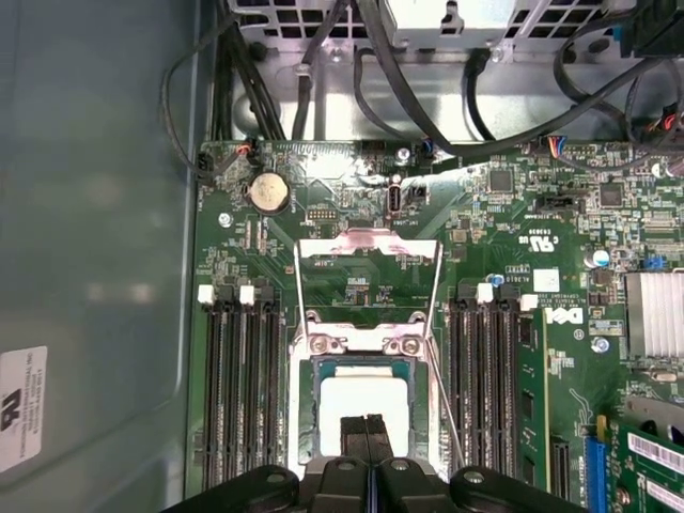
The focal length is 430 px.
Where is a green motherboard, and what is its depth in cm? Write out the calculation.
Location: (347, 259)
Edge pixels: (192, 315), (628, 330)
Span in the image = √((628 − 192)² + (330 − 315)²) = 436 px
Actual span ≈ 22.5 cm
Depth = focal length × actual span ÷ span in the image = 430 × 22.5 ÷ 436 = 22.2 cm
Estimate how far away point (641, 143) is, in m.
0.22
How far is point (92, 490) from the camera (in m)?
0.14
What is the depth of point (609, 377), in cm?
21.3
